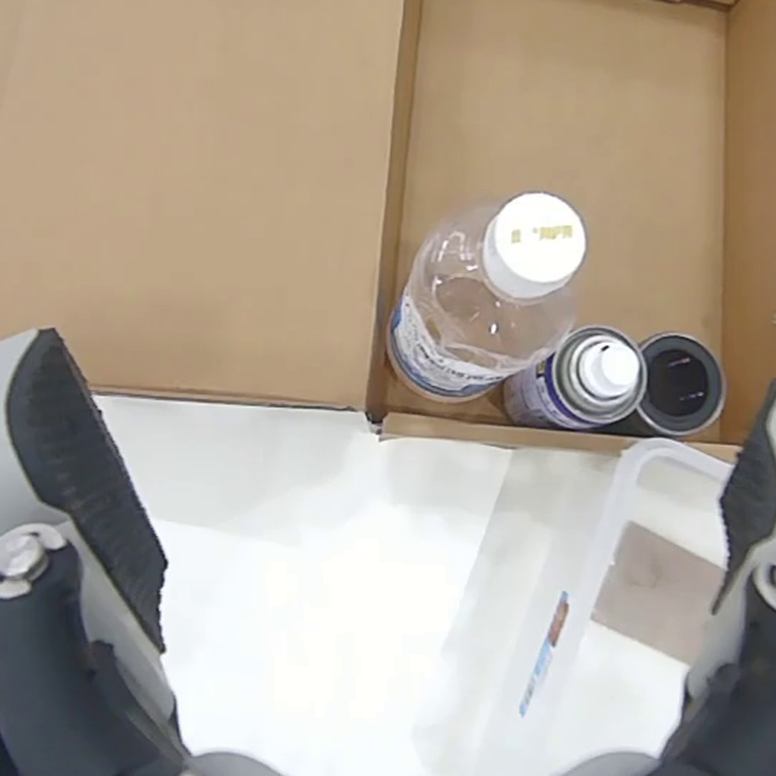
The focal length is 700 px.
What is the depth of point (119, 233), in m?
0.336
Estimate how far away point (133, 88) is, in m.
0.352
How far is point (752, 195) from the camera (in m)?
0.414
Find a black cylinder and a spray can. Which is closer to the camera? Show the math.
Black cylinder: pixel (681, 388), depth: about 34.1 cm
Spray can: pixel (581, 380), depth: about 29.5 cm
Compare the depths: 29.5 < 34.1
Closer to the camera: spray can
